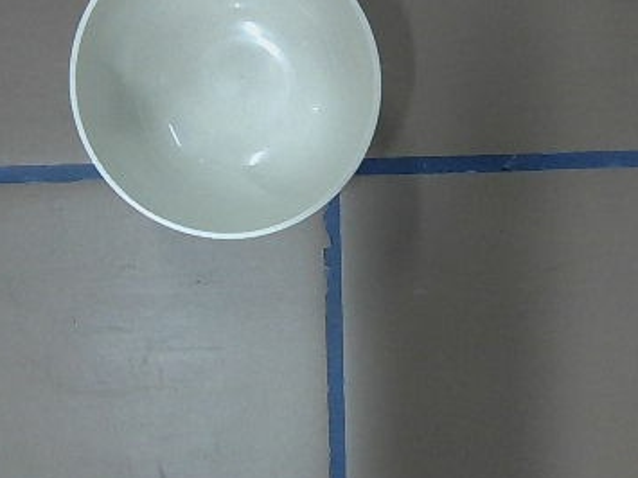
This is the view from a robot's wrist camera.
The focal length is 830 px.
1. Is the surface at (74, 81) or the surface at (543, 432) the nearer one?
surface at (74, 81)
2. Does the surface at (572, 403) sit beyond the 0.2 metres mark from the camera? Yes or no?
Yes
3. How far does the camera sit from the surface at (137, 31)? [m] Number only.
0.44
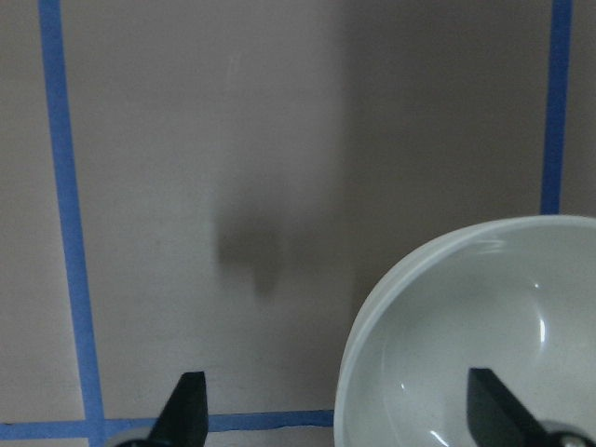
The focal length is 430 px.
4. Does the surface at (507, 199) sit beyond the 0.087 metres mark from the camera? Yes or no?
Yes
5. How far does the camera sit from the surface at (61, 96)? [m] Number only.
0.20
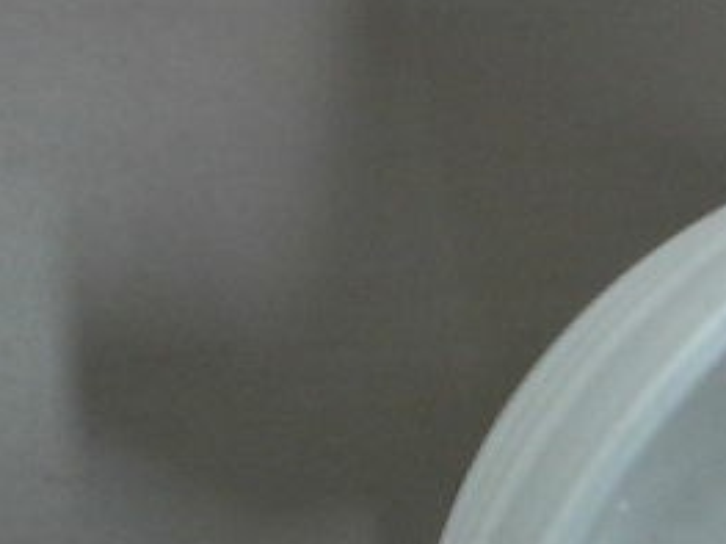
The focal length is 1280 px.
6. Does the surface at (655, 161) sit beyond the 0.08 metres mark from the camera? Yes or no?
Yes
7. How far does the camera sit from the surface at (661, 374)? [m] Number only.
0.12
